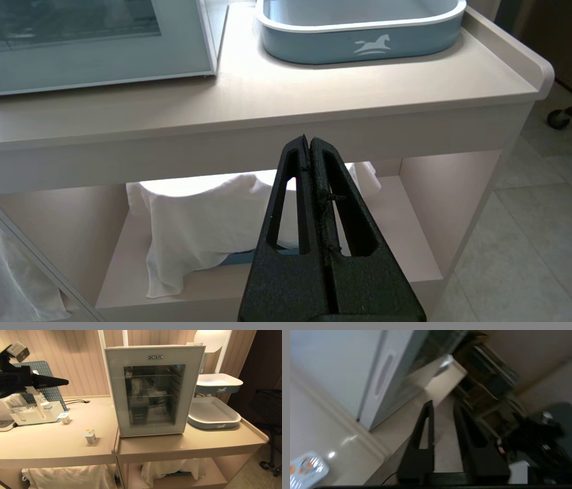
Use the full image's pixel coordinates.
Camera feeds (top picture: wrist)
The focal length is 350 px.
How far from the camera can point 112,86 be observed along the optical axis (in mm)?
546

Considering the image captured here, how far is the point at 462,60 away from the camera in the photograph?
0.543m

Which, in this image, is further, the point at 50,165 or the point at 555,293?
the point at 555,293

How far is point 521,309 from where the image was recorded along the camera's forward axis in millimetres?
1161

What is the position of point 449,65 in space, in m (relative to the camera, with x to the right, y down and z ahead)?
(0.248, -0.144, 0.535)

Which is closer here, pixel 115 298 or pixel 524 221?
pixel 115 298

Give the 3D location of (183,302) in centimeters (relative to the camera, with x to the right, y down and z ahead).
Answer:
(-23.9, 32.8, 79.9)

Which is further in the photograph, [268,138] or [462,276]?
[462,276]

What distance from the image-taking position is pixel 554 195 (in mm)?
1484

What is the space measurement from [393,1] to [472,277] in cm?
99.9

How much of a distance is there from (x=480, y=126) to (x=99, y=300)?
0.870 meters

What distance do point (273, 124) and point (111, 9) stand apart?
264mm

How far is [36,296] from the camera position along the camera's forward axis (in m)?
0.780

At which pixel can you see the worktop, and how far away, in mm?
(257, 89), 519 mm

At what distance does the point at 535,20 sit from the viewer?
2.217 m

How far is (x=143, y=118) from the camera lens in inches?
18.89

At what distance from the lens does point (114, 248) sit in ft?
2.981

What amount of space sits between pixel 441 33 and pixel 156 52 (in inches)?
17.06
